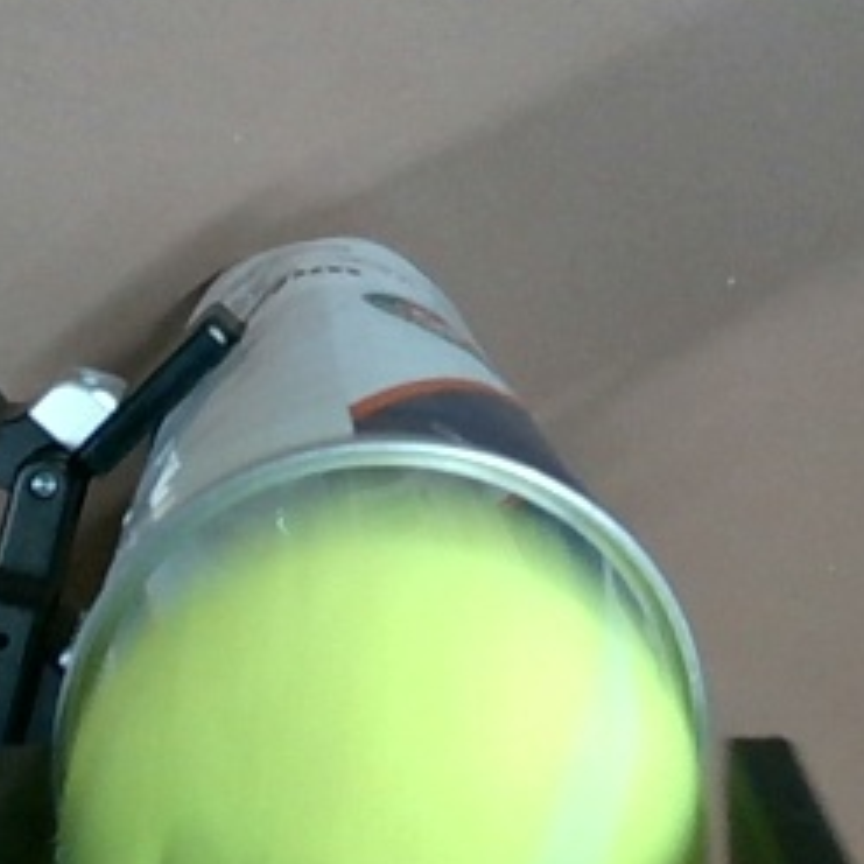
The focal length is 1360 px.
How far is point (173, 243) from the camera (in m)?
0.347
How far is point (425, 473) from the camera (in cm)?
14.8
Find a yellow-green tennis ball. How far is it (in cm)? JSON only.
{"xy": [383, 841], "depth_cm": 12.7}
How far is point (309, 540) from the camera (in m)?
0.141
